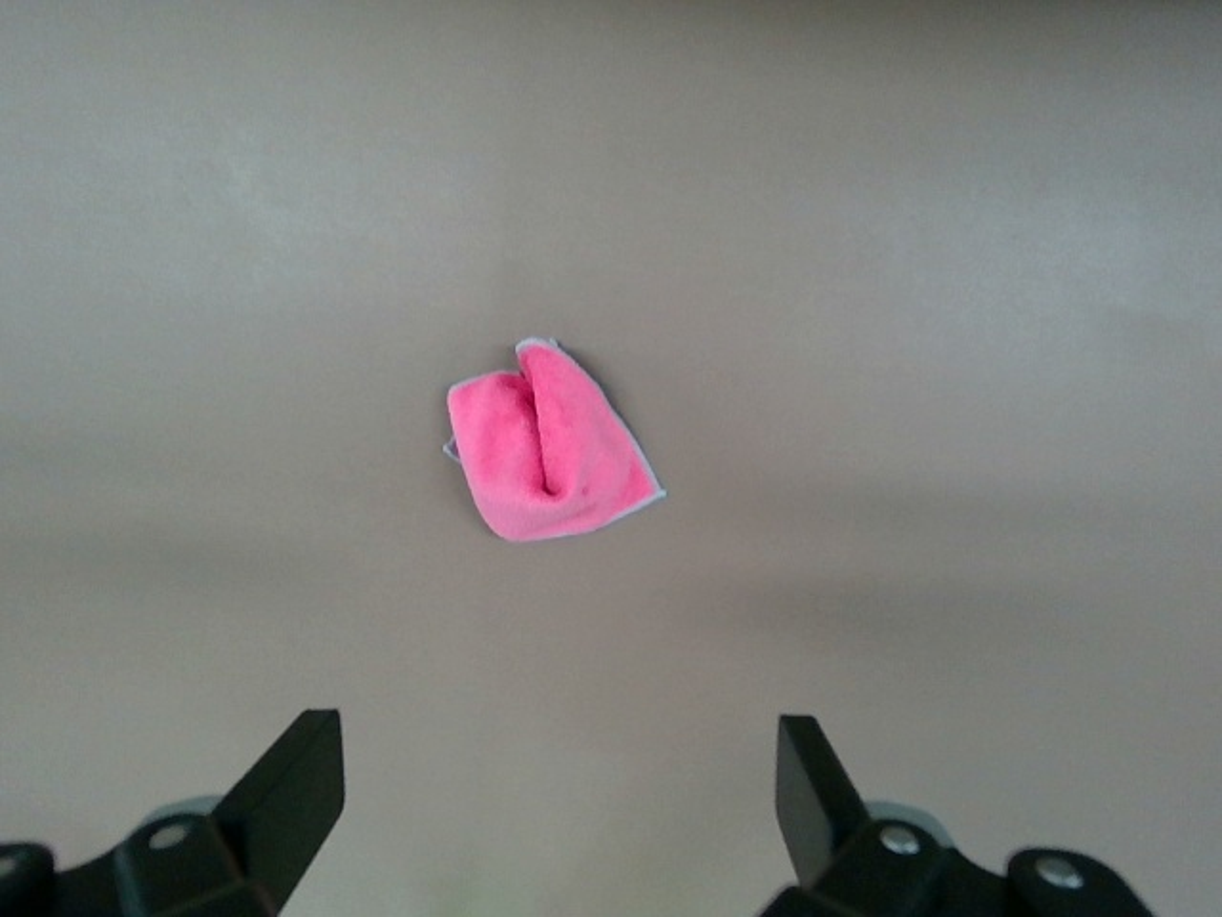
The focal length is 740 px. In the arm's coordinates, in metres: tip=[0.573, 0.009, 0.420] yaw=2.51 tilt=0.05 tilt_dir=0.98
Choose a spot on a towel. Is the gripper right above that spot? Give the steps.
Towel: pixel (548, 457)
Where the gripper would land: (594, 458)
Offset right in the picture: about -0.033 m
Offset up in the picture: about 0.002 m
Picture right, in the arm's axes = (cos(yaw), sin(yaw)) = (cos(2.51), sin(2.51)) = (-0.807, 0.590)
Picture up, in the arm's axes = (-sin(yaw), cos(yaw)) = (-0.590, -0.807)
Move = offset right * picture right + offset up * picture up = -0.033 * (-0.807, 0.590) + 0.002 * (-0.590, -0.807) = (0.025, -0.021) m
Goal = tip + move = (0.573, 0.009) + (0.025, -0.021) = (0.598, -0.012) m
Distance to move = sqrt(0.025^2 + (-0.021)^2) = 0.033 m
Lined up (within 0.02 m)? 0.033 >= 0.02, so no
